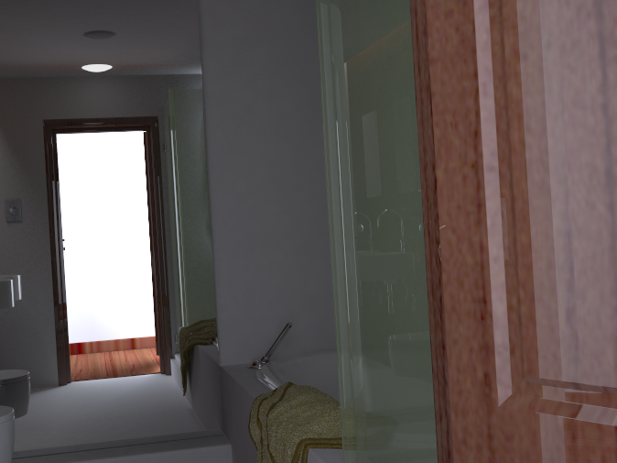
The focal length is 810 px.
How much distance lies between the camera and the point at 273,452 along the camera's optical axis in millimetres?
2622

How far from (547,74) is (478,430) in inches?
19.5

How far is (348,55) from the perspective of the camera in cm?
199

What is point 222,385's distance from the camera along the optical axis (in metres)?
3.78

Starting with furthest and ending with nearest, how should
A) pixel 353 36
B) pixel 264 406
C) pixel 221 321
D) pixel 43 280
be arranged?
1. pixel 221 321
2. pixel 43 280
3. pixel 264 406
4. pixel 353 36

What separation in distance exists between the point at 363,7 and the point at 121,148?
2080mm

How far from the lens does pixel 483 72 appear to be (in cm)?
113

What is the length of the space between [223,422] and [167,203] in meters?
1.06

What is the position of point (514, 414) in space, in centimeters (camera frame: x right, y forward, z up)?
(28, 112, -25)

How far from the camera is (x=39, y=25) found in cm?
359

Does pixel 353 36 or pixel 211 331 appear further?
pixel 211 331

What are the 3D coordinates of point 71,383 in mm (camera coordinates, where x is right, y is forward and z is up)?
(-1072, 3620, -689)

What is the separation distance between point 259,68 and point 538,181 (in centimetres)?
296

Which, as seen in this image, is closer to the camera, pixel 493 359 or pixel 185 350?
pixel 493 359

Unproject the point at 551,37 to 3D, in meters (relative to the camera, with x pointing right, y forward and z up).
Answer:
(0.31, 1.05, 0.25)

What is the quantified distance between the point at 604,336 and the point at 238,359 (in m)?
2.96

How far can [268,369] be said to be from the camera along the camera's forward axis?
3479mm

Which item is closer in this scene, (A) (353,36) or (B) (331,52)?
(A) (353,36)

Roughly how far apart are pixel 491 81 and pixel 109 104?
9.28 ft

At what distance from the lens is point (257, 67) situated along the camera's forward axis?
389 centimetres

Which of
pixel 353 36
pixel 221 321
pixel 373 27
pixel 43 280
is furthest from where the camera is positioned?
pixel 221 321

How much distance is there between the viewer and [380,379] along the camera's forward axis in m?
1.91

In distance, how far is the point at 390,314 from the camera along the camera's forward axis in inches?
71.7
